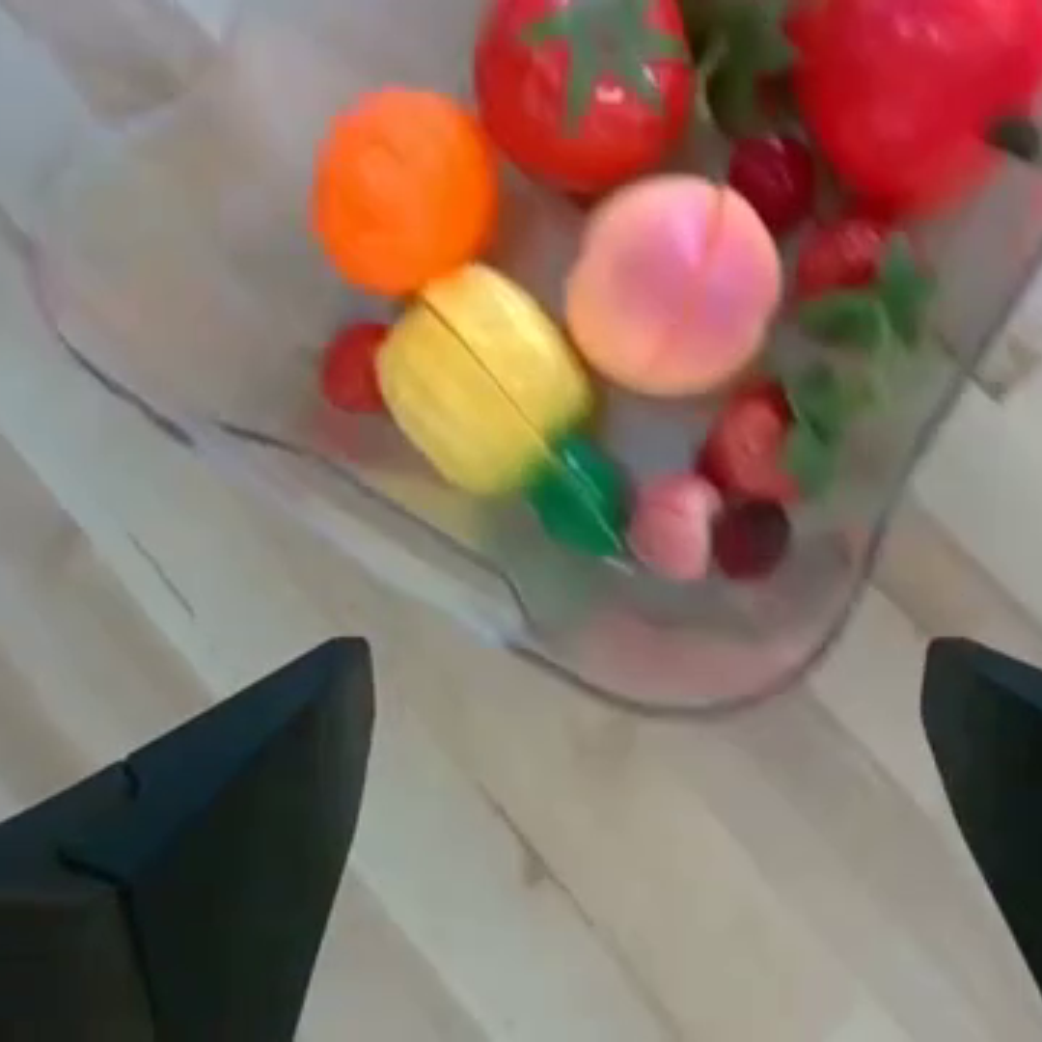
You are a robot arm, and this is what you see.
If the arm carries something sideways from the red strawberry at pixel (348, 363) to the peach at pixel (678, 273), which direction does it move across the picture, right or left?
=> right
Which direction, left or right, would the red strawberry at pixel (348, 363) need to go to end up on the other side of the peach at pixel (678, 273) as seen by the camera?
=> right
